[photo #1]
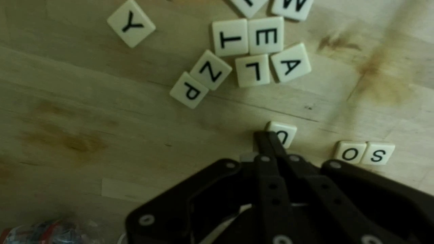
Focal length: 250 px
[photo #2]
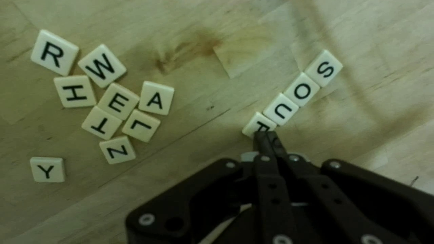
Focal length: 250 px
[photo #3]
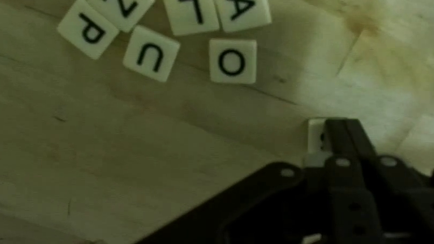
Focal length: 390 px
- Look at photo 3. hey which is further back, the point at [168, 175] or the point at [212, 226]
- The point at [168, 175]
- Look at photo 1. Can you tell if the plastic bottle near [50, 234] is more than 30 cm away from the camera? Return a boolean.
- False
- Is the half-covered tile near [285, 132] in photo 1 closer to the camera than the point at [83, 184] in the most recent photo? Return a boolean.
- True
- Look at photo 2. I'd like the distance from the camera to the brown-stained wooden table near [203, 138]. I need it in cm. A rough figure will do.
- 18 cm
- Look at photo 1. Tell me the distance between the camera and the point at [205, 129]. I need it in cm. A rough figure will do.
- 17 cm
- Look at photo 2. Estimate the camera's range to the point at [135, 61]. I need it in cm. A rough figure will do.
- 15 cm
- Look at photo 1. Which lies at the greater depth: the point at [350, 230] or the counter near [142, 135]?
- The counter near [142, 135]
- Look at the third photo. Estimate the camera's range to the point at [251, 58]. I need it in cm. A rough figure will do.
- 16 cm
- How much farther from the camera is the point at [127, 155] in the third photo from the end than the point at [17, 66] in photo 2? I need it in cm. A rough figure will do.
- 5 cm
